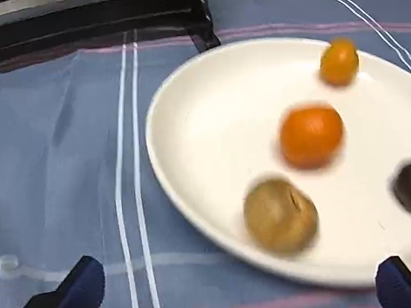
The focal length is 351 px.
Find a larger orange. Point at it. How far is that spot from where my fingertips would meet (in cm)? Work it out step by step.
Where the fingertips would meet: pixel (237, 251), depth ≈ 13.1 cm
Larger orange: pixel (310, 135), depth ≈ 22.0 cm
Ahead = object depth - fingertip depth = 22.0 - 13.1 = 8.9 cm
Right of the fingertips ≈ 4.7 cm
Down from the fingertips ≈ -5.0 cm
Distance = √(ahead² + right² + down²) = √(8.9² + 4.7² + (-5.0)²) = 11.2 cm
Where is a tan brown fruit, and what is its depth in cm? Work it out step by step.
Position in the image: (280, 217)
Opposite edges: (248, 192), (310, 245)
Apparent span = √((310 - 248)² + (245 - 192)²) = 82 px
Physical span ≈ 4.5 cm
Depth = focal length · physical span / apparent span = 351 · 4.5 / 82 = 19.3 cm
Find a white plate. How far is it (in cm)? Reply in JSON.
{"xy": [182, 118], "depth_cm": 26.5}
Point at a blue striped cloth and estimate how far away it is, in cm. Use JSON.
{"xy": [11, 164], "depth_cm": 24.1}
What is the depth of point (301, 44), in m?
0.331
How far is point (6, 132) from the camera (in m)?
0.267
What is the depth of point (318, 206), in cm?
22.6
